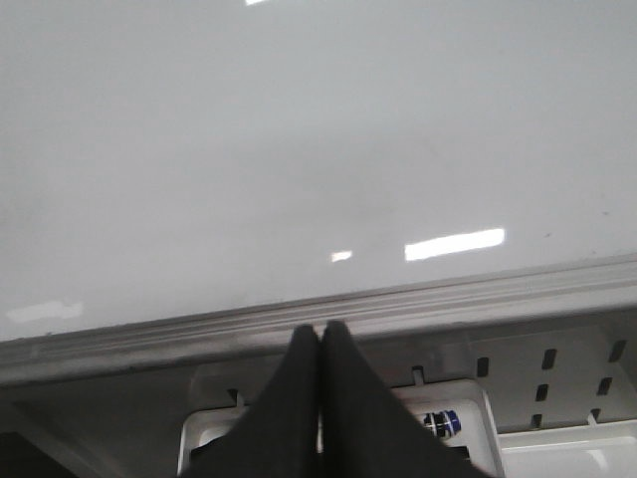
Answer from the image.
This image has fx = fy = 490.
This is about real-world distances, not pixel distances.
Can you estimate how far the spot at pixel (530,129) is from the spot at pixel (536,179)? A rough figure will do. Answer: 0.02 metres
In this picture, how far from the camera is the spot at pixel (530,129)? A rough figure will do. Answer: 0.19 metres
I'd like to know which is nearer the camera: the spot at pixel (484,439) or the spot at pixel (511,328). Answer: the spot at pixel (511,328)
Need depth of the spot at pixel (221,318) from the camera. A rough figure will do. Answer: 0.20 metres
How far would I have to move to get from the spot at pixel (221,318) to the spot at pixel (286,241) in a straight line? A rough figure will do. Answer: 0.04 metres
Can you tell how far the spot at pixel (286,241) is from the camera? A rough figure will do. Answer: 0.20 metres
